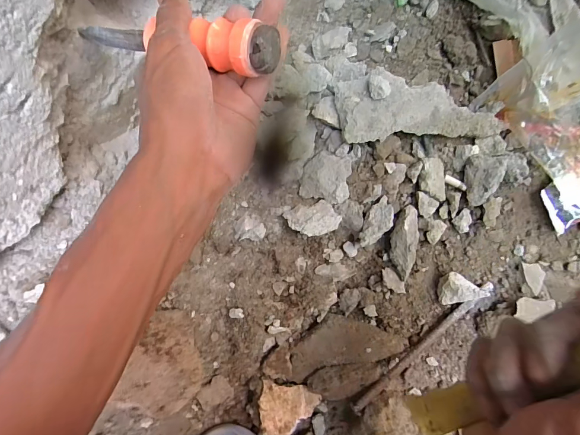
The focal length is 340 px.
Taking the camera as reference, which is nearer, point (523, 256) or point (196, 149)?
point (196, 149)

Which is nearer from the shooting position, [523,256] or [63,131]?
[63,131]

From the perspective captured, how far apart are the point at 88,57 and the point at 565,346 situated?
1.304ft

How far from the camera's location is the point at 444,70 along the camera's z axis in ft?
1.238

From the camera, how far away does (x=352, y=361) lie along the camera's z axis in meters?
0.358

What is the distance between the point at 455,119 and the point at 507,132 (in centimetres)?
7.4

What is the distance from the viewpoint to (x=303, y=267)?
360 millimetres

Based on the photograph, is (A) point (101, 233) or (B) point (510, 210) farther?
(B) point (510, 210)

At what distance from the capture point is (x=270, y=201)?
1.217ft

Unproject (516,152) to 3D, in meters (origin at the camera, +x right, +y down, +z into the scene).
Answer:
(0.244, -0.070, 0.367)

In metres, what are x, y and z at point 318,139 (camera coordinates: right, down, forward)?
(0.032, -0.088, 0.384)

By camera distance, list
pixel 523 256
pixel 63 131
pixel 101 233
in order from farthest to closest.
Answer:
pixel 523 256 > pixel 63 131 > pixel 101 233

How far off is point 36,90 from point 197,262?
0.203 m

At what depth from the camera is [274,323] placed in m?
0.363

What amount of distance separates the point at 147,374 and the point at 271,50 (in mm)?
305

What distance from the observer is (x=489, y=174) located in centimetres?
35.4

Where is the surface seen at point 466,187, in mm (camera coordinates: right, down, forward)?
(188, -32, 363)

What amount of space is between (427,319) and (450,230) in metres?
0.100

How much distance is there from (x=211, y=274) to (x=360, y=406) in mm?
205

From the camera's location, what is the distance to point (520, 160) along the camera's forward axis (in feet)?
1.183

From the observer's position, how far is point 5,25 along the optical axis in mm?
207

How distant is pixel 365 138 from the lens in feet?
1.136

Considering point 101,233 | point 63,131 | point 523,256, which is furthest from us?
point 523,256
